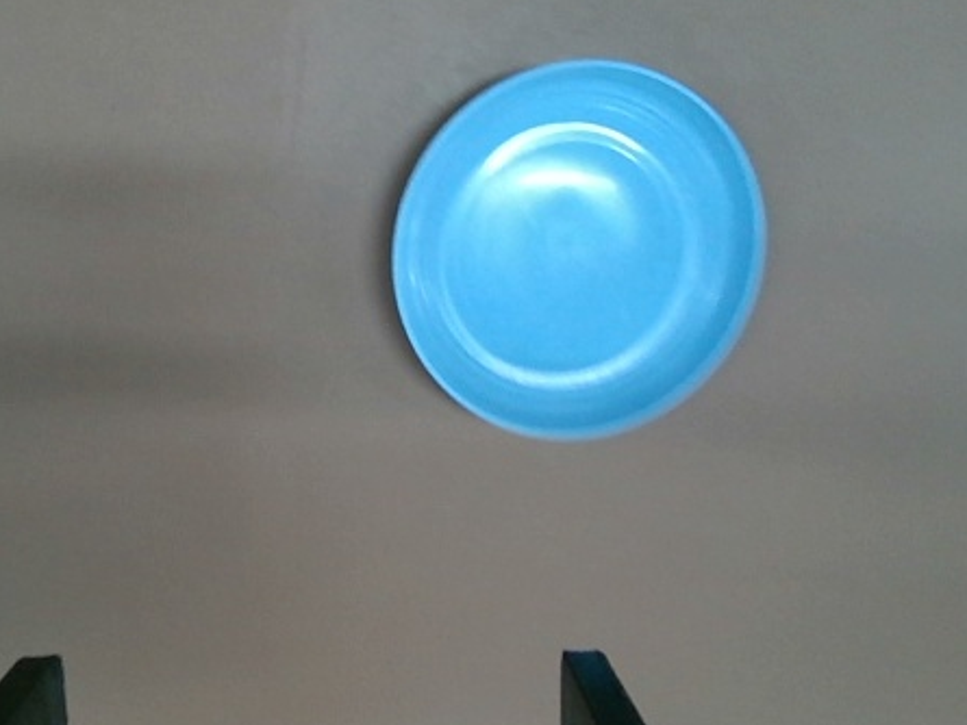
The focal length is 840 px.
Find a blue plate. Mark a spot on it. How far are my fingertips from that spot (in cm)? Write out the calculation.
Where the fingertips would meet: pixel (312, 667), depth ≈ 16.4 cm
Blue plate: pixel (576, 248), depth ≈ 45.3 cm
Forward = object depth − fingertip depth = 45.3 − 16.4 = 28.9 cm
Right of the fingertips ≈ 12.3 cm
Down from the fingertips ≈ -12.1 cm
Straight-line distance = √(forward² + right² + down²) = √(28.9² + 12.3² + (-12.1)²) = 33.7 cm
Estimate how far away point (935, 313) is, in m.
0.49
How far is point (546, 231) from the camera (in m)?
0.45
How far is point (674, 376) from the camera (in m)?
0.46
